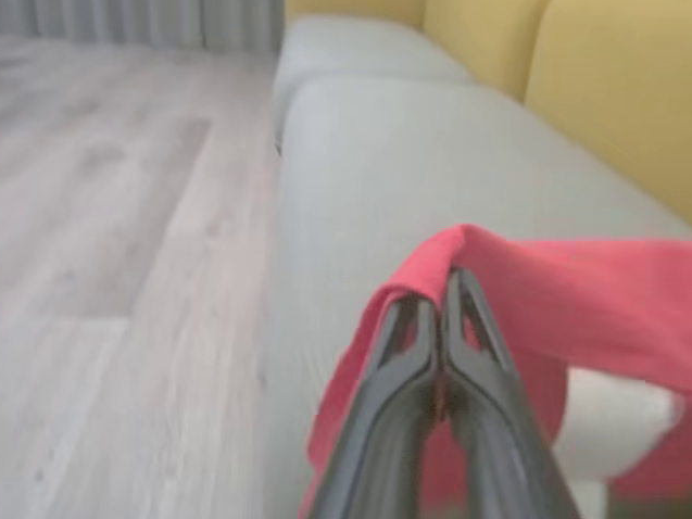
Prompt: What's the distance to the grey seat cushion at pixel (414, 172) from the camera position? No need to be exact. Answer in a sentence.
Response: The grey seat cushion at pixel (414, 172) sits about 0.8 metres away.

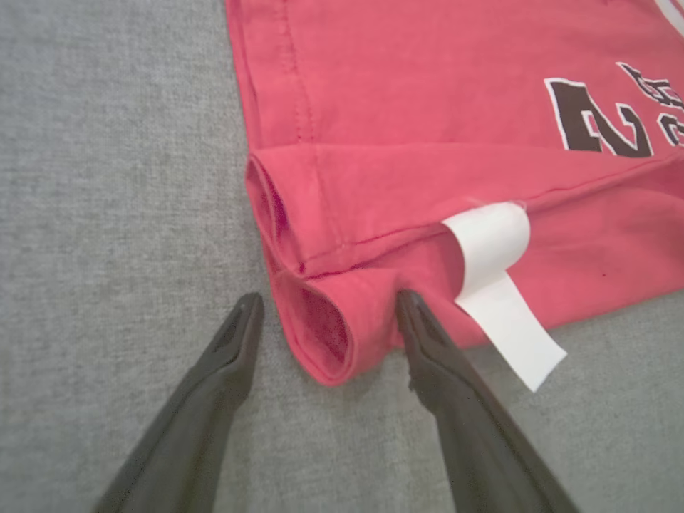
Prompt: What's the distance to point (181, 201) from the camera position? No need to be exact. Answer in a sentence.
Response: Point (181, 201) sits about 0.1 metres away.

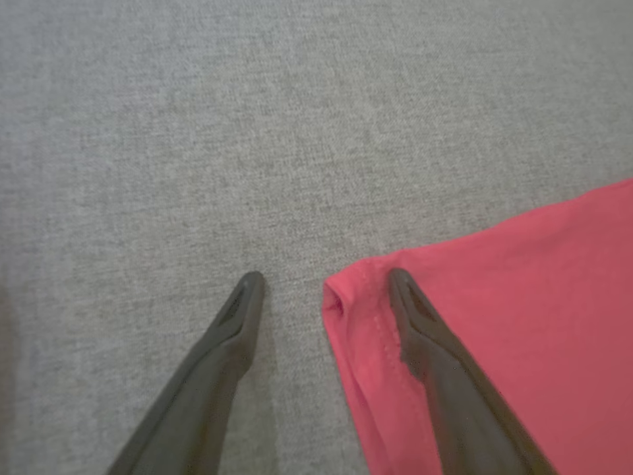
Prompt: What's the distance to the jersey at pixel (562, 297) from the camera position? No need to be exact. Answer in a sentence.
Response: The jersey at pixel (562, 297) sits about 0.1 metres away.

